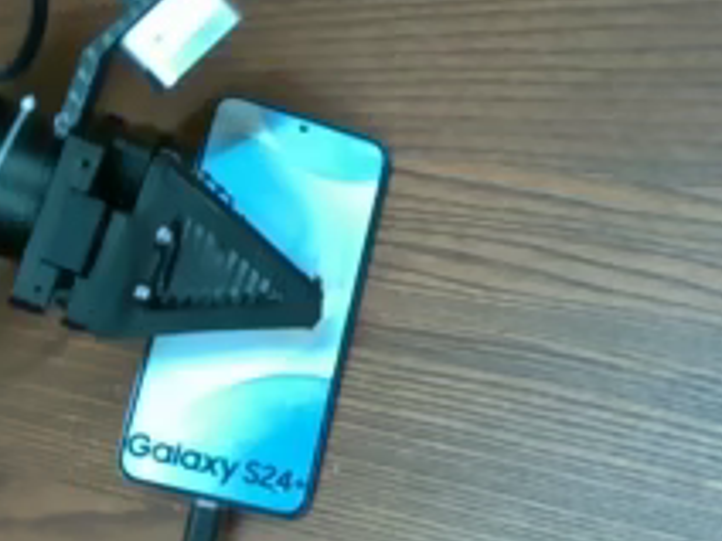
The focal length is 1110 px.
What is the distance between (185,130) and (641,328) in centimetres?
22.0

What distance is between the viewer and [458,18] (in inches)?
18.91

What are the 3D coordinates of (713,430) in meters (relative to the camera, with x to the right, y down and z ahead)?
(0.129, 0.059, 0.399)

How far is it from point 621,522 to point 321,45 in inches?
9.53

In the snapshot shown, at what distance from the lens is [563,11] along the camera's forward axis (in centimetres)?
46.7

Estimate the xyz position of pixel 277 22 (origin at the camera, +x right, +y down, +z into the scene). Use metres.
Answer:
(-0.037, -0.111, 0.507)

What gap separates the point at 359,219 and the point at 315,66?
0.083 metres

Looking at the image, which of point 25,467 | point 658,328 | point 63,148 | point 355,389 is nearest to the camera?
point 63,148

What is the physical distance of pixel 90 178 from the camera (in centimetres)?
37.8

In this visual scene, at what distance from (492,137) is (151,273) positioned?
0.511 ft

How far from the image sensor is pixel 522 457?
41.6 centimetres

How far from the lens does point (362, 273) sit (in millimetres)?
453

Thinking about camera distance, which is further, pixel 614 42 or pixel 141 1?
pixel 614 42

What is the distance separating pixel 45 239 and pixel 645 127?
0.234m

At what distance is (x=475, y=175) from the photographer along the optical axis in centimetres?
45.6

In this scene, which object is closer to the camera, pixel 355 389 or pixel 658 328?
pixel 658 328

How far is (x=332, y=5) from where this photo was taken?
50.1cm

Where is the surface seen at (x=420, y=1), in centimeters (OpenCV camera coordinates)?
(2.6, -11.6, 48.8)

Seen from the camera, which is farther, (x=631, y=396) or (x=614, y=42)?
(x=614, y=42)

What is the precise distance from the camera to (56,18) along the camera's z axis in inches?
21.36

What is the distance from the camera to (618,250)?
43.0 cm

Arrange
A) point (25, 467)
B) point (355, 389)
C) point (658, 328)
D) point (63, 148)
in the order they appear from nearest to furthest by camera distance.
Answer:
point (63, 148), point (658, 328), point (355, 389), point (25, 467)

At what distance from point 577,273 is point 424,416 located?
0.082 meters
